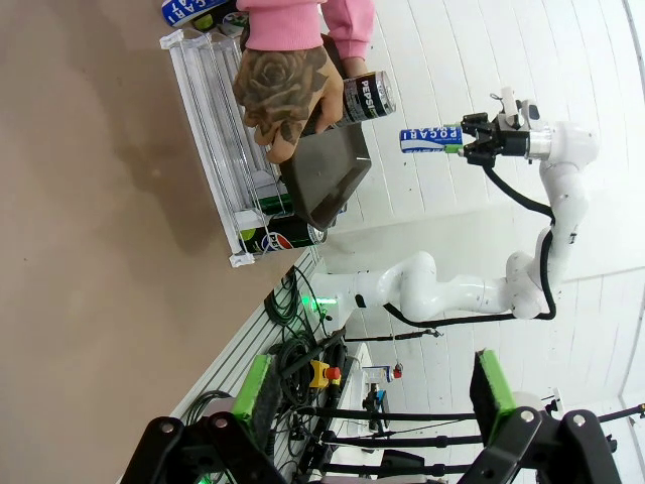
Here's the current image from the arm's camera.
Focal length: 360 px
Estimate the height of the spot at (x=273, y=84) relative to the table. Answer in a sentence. It's 20.1 cm up.
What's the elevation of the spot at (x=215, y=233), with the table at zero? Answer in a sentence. It's 0.0 cm up.
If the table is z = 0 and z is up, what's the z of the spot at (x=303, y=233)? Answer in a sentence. It's 12.8 cm up.
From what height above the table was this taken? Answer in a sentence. It's 35.7 cm up.
